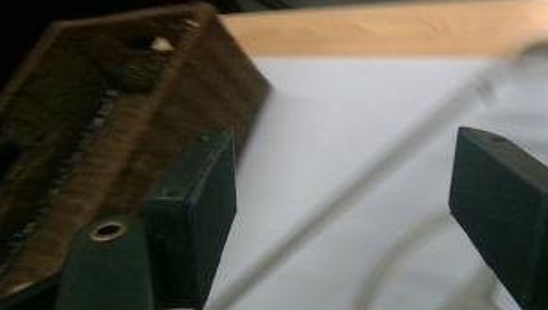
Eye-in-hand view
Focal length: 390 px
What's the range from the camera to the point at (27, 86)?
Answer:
46.2 cm
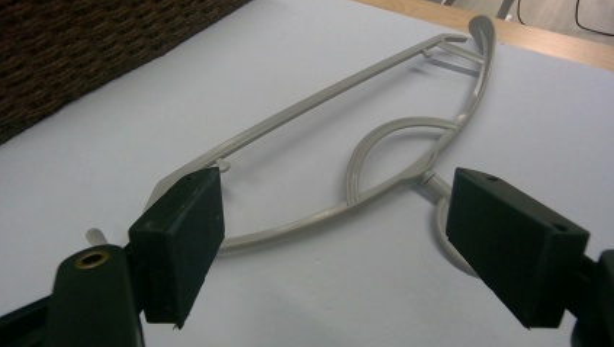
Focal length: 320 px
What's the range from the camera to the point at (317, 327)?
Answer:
18.3 cm
